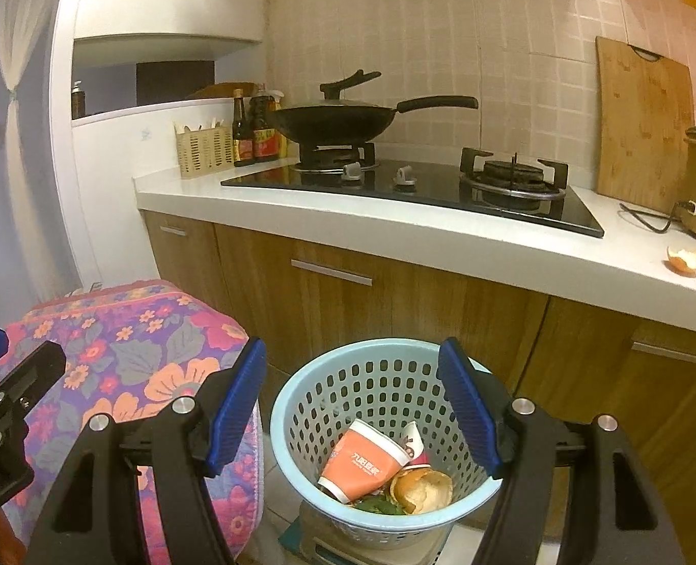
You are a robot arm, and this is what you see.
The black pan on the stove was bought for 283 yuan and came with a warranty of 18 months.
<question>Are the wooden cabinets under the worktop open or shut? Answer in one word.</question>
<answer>Shut</answer>
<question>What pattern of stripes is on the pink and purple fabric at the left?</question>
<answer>The fabric has a floral pattern, not stripes.</answer>
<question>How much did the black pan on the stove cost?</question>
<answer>283 yuan</answer>
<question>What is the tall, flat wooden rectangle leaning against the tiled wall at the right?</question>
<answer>A cutting board</answer>
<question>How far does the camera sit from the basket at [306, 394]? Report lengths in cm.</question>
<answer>38.0 cm</answer>
